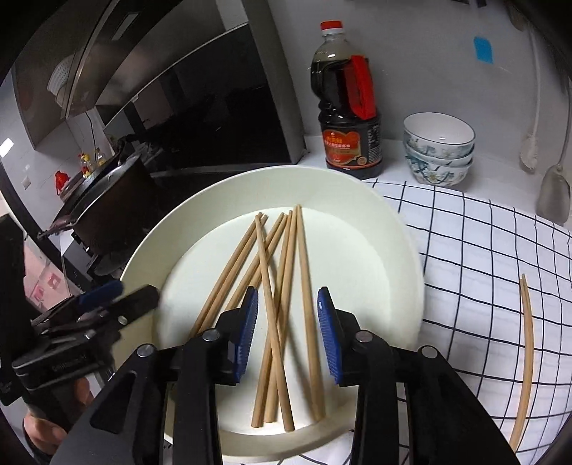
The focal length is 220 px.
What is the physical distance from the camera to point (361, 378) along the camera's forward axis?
0.207 feet

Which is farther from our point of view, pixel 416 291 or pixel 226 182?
pixel 226 182

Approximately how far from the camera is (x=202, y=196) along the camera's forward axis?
269mm

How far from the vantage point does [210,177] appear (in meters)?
0.50

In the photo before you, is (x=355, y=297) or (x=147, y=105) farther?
(x=147, y=105)

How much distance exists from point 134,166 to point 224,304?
0.865 ft

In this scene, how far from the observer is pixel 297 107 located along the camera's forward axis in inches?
15.13

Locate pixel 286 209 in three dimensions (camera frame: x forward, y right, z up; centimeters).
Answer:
(28.4, -0.2, 4.5)

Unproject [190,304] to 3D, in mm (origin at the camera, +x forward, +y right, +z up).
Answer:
(223, -109, -67)

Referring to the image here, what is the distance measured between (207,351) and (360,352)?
0.178ft

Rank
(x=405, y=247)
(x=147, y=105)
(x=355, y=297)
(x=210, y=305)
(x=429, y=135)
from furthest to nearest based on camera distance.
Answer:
(x=147, y=105), (x=429, y=135), (x=210, y=305), (x=355, y=297), (x=405, y=247)

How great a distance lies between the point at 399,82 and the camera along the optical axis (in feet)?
0.85

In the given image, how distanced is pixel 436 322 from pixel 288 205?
22.1 cm

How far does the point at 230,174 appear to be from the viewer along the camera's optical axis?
1.588 ft

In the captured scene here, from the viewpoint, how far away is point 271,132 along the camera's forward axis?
0.37 meters

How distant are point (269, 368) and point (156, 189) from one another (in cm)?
35.6

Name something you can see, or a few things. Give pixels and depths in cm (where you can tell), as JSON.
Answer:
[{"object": "soy sauce bottle", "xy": [349, 107], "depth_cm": 26.4}, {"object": "checked cloth", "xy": [483, 250]}]

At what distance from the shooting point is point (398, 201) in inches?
10.66
